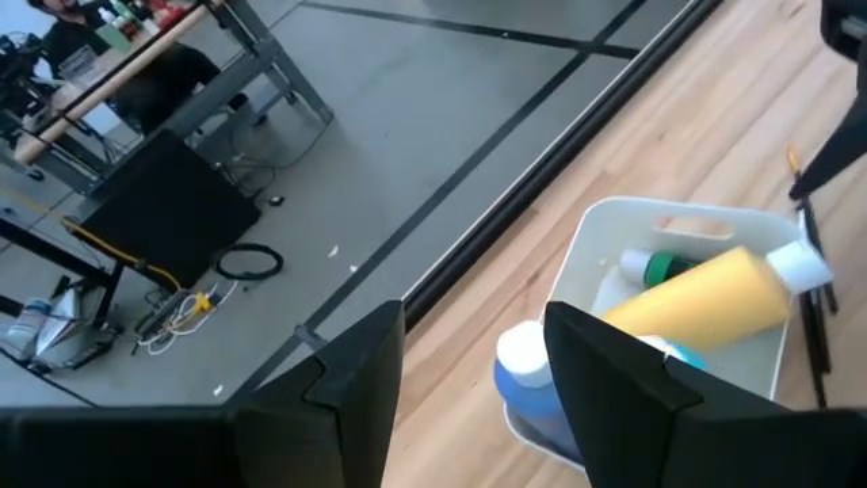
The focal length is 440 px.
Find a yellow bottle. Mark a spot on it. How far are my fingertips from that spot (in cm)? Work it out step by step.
Where the fingertips would meet: at (477, 324), depth ≈ 11.0 cm
Yellow bottle: at (721, 302), depth ≈ 25.8 cm
Ahead = object depth - fingertip depth = 25.8 - 11.0 = 14.8 cm
Right of the fingertips ≈ 15.8 cm
Down from the fingertips ≈ 1.4 cm
Straight-line distance = √(ahead² + right² + down²) = √(14.8² + 15.8² + 1.4²) = 21.7 cm
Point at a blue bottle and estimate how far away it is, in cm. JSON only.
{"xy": [522, 368], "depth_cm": 20.2}
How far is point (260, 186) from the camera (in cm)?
253.4
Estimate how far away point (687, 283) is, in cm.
27.4
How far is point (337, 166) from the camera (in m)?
2.303
